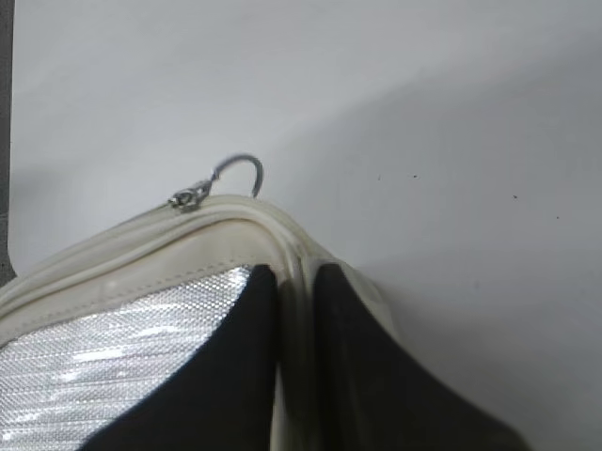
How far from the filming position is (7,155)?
0.42 meters

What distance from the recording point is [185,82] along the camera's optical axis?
36.8 cm

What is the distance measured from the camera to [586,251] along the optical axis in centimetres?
23.9

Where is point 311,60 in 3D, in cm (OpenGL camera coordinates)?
(0.6, 10.6, -33.1)

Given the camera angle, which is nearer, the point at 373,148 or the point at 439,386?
the point at 439,386

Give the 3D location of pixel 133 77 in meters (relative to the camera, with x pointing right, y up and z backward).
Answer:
(-0.143, 0.110, -0.390)

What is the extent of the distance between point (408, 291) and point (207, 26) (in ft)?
0.86

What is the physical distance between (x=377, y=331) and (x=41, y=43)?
483mm

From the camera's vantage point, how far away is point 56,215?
377 millimetres

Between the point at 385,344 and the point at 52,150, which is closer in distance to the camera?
the point at 385,344

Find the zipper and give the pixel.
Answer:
(202,194)

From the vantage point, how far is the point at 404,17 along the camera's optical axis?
31.4cm

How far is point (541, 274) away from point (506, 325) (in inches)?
1.27

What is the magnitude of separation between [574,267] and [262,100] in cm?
22.4

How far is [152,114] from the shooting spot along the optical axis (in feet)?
1.22

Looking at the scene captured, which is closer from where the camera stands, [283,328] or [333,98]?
[283,328]

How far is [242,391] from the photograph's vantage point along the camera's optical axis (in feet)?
0.22

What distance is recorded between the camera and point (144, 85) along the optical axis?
38.2 centimetres
